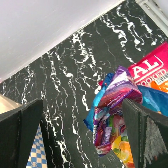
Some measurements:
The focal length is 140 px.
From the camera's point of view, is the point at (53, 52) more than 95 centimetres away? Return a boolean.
False
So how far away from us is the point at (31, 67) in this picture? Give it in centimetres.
Approximately 61.4 centimetres
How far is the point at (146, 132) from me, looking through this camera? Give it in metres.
Approximately 0.090 metres
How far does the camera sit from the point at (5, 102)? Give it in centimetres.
Approximately 38.8 centimetres
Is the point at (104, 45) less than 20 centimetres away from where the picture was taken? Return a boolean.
False
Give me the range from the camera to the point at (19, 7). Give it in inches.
Approximately 18.4 inches
